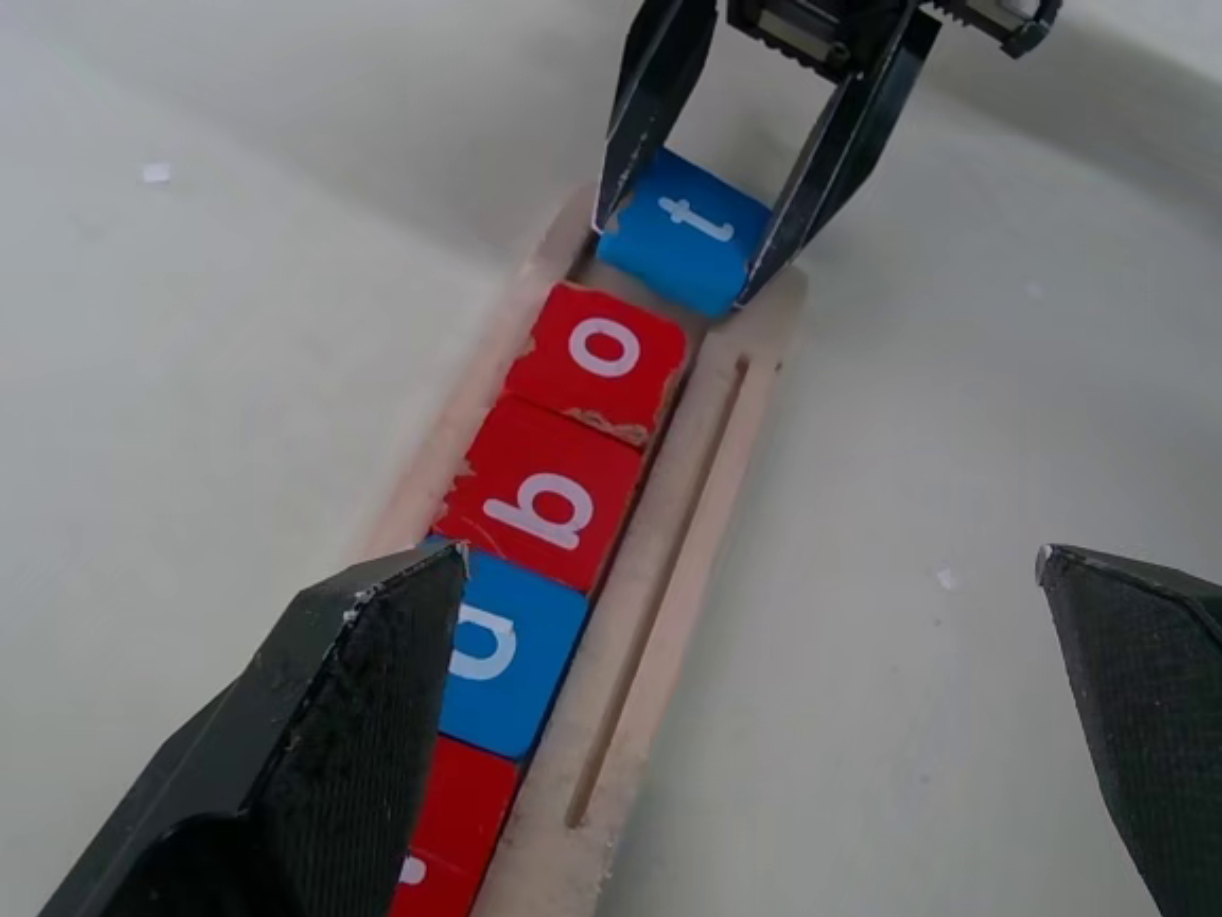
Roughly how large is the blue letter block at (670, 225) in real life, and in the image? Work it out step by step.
Physical size ≈ 2.9 cm
Edge pixels: (627, 200), (747, 271)
Size in pixels = √((747 − 627)² + (271 − 200)²) = 139 px
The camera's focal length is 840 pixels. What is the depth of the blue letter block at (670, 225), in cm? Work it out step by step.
Distance from the camera = focal length × physical size ÷ size in pixels = 840 × 2.9 ÷ 139 = 17.5 cm
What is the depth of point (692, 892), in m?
0.140
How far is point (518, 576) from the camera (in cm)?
14.7
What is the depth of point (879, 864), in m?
0.150
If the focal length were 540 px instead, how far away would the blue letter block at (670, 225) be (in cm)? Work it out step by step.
Distance from the camera = focal length × physical size ÷ size in pixels = 540 × 2.9 ÷ 139 = 11.3 cm
